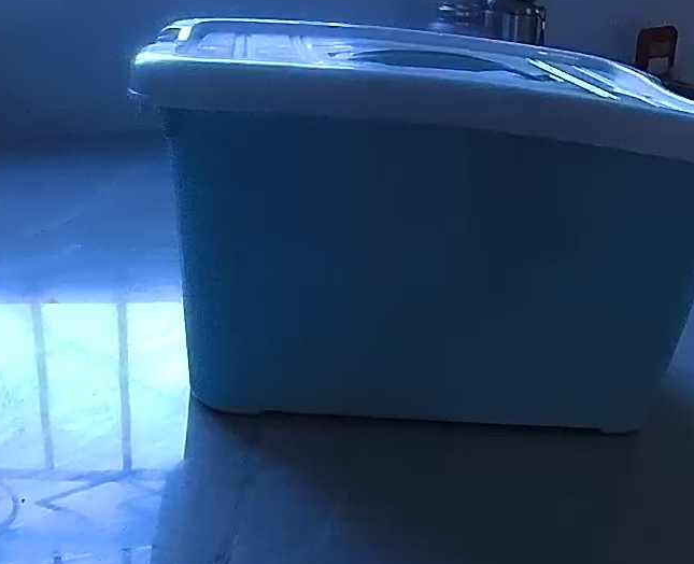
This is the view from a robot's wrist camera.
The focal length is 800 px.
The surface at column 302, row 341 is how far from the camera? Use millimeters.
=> approx. 422 mm
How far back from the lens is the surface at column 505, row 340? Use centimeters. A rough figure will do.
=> approx. 43 cm
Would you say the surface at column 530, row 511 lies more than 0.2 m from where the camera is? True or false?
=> true
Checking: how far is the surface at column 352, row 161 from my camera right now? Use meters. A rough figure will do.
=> approx. 0.37 m
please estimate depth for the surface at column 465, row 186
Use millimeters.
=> approx. 379 mm
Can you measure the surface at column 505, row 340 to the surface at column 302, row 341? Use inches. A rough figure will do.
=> approx. 4 in
